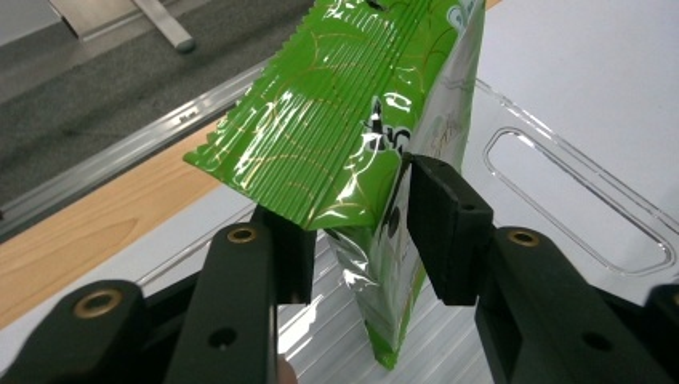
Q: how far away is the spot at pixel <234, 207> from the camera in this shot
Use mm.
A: 212 millimeters
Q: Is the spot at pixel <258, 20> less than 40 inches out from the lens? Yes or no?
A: no
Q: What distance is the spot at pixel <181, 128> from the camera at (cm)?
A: 104.7 centimeters
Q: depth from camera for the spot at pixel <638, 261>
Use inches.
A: 7.9 inches
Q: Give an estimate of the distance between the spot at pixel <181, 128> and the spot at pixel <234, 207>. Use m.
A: 0.953 meters
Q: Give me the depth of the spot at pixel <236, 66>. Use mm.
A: 1173 millimeters
